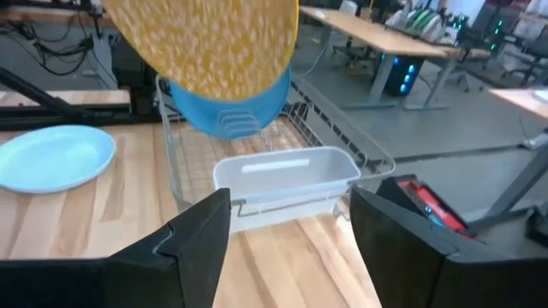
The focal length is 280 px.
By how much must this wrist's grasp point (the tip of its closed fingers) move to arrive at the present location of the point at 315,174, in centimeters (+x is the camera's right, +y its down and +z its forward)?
(5.2, 1.3, 30.3)

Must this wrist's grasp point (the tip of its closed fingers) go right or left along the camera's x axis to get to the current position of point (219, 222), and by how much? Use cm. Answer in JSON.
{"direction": "left", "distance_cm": 2.7}

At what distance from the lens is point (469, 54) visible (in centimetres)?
280.8

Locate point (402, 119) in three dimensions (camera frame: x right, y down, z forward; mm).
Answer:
(1340, -347, 2868)

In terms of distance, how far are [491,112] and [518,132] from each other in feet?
1.55

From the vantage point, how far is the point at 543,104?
1399 millimetres

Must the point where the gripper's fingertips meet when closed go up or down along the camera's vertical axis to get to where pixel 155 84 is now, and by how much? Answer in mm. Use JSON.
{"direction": "up", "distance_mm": 170}

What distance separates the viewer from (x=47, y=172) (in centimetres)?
47.4

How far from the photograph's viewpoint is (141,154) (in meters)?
0.56

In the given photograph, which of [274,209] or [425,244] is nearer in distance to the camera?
[425,244]

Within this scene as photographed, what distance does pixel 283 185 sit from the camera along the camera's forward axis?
40.0cm

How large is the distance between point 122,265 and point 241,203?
0.27 m

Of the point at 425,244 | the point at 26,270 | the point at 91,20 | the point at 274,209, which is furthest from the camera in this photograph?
the point at 91,20

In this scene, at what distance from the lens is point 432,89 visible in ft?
10.43

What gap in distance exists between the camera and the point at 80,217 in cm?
41.7

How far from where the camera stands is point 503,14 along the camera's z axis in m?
2.98

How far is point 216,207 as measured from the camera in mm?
85

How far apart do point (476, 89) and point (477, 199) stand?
2882 millimetres

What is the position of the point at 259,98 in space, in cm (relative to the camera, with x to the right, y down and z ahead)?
(-3.1, -11.9, 61.3)

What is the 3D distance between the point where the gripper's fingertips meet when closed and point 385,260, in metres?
0.04

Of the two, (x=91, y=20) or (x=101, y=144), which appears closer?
(x=101, y=144)

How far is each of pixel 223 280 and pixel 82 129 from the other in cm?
43.6

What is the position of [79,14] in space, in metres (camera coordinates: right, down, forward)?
(-1.050, -0.745, 1.481)

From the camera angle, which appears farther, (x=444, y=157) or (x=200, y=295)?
(x=444, y=157)

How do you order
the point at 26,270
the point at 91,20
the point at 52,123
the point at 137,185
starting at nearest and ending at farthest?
the point at 26,270, the point at 137,185, the point at 52,123, the point at 91,20

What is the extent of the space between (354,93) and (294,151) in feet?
9.83
